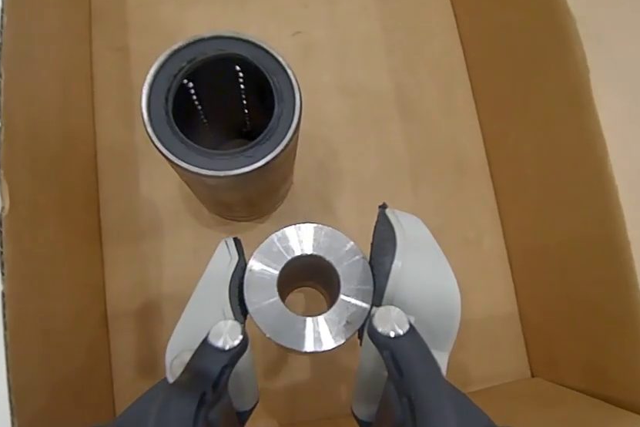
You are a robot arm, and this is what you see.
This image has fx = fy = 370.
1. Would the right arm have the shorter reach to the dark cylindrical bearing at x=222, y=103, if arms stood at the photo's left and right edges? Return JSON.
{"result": "no"}
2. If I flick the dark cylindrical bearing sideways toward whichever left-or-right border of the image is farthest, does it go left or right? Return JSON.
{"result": "right"}
